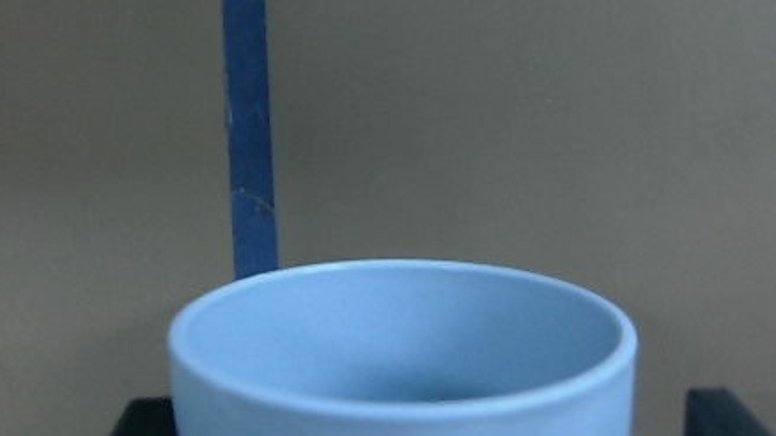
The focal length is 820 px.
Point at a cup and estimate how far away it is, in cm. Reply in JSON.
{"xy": [472, 357], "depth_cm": 16.9}
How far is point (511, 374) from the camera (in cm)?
16.5
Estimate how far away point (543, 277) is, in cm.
17.5
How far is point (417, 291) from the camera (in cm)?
17.7
